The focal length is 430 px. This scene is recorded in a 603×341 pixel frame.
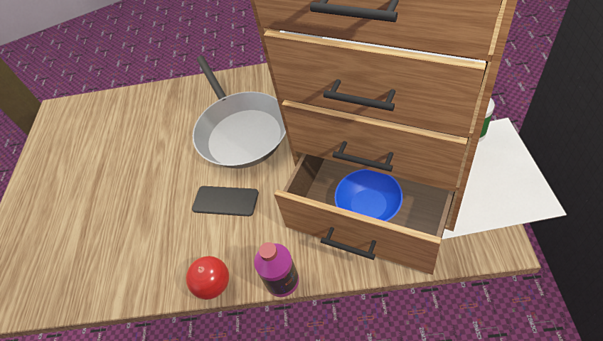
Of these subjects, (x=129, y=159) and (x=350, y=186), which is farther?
(x=129, y=159)

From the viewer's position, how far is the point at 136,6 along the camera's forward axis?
117.75 inches

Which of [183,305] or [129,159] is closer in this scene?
[183,305]

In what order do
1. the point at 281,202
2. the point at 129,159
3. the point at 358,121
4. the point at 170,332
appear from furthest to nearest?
the point at 170,332 → the point at 129,159 → the point at 281,202 → the point at 358,121

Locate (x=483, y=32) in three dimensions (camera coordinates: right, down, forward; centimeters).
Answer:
(20.3, -15.4, 48.1)

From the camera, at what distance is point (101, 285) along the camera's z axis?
905 millimetres

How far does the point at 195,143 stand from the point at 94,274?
0.364 meters

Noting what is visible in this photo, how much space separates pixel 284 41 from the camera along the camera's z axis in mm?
619

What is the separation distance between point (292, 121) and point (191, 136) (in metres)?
0.449

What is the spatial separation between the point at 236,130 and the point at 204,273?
0.424 metres

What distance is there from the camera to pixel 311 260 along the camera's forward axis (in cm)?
86.7

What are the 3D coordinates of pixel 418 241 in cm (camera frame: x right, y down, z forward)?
(19.5, 11.8, 71.9)

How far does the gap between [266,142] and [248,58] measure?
1530 mm

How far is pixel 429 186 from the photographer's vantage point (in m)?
0.910

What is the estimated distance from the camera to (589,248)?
125.4 centimetres

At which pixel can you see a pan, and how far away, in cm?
(237, 126), 111.3 cm

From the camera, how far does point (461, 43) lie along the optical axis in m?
0.504

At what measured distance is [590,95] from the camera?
1141mm

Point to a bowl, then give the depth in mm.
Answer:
(370,194), 916 mm
